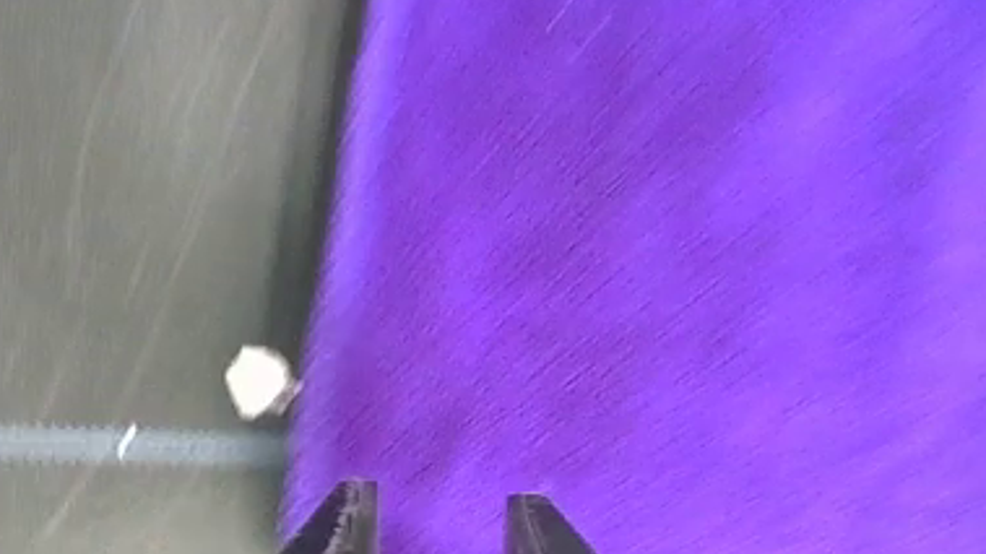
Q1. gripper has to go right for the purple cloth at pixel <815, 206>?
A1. yes

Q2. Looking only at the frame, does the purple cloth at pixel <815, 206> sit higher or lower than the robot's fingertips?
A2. higher

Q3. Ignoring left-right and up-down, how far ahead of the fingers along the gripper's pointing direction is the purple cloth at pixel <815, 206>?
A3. 7.1 cm

